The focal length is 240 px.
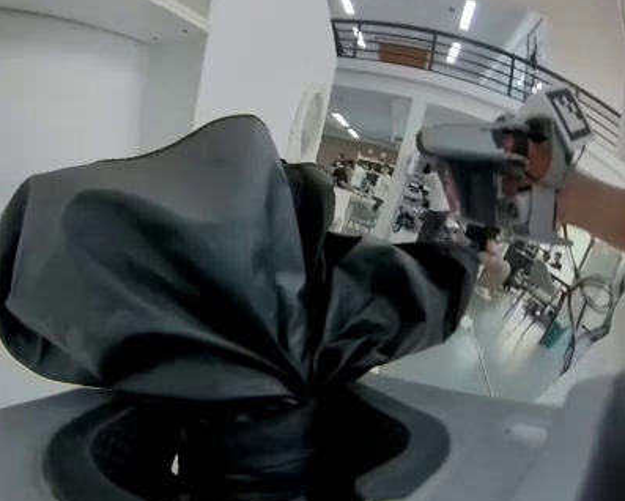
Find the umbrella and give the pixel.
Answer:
[205, 267]

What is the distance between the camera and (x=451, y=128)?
212mm

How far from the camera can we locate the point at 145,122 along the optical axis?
22.60 inches

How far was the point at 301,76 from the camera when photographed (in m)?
1.551

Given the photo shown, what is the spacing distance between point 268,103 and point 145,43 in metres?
0.854

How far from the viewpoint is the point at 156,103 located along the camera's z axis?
1.787ft

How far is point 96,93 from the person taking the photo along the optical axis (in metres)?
0.404

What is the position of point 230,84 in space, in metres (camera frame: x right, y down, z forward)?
(-0.327, -0.751, 0.890)

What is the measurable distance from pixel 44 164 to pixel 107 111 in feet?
0.786

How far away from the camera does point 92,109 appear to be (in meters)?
0.410

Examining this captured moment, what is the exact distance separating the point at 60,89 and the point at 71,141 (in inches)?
5.66

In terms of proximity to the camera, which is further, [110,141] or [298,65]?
[298,65]

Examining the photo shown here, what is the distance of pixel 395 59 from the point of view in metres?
3.551

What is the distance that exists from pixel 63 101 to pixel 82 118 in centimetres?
7.2

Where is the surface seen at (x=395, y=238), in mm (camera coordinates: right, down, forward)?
(1530, -215, 4415)

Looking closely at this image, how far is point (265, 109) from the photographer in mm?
1251

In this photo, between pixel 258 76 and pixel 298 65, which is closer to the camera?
pixel 258 76
